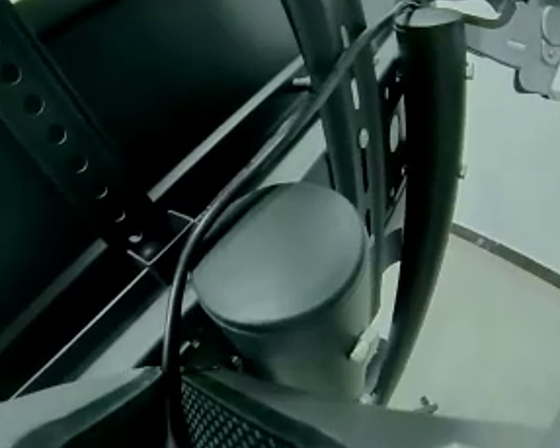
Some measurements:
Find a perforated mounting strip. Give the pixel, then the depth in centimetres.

column 34, row 115, 8.2 cm

